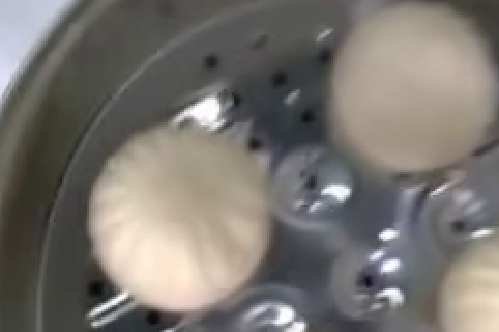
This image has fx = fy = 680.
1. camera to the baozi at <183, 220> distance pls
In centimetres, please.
26.2
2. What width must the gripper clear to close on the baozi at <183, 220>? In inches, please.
2.9
